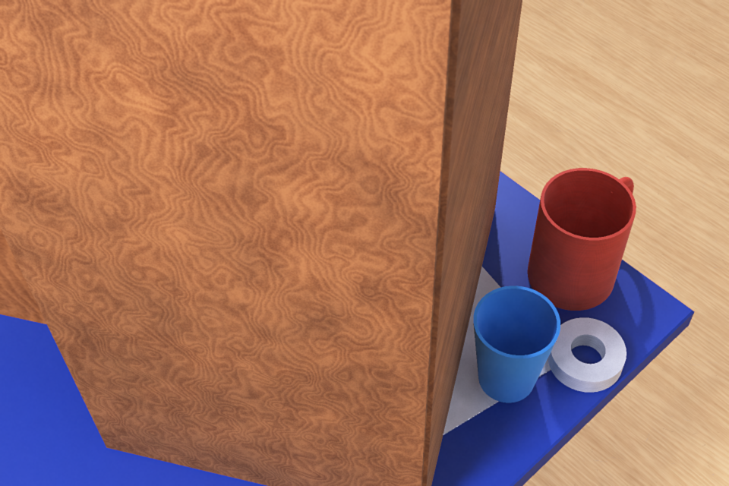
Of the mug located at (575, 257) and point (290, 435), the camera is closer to point (290, 435).
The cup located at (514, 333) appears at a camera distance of 93 cm.
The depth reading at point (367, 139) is 50 cm.
